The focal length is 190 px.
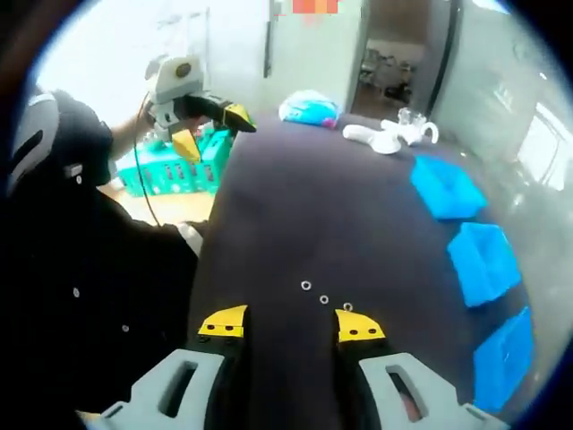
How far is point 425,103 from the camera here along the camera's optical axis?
512 mm

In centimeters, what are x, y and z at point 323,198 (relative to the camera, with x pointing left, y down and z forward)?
(-3.9, -3.2, 26.7)

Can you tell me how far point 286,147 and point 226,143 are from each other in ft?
3.599

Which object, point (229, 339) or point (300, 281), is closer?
point (229, 339)

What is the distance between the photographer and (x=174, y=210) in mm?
1158

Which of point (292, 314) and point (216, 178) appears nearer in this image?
point (292, 314)

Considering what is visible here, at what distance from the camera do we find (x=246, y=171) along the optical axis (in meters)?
0.292

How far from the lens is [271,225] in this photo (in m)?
0.230

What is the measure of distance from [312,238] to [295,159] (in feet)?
0.543

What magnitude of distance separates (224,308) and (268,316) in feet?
0.144

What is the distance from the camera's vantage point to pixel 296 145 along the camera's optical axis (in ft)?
1.162

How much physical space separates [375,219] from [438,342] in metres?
0.191

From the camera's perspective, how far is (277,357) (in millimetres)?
139

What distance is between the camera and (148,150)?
1054 millimetres

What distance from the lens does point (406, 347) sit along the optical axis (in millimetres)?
145

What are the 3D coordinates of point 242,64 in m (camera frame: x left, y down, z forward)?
(0.440, -1.282, 1.106)

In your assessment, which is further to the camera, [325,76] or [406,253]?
[325,76]

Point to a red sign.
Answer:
(314,7)
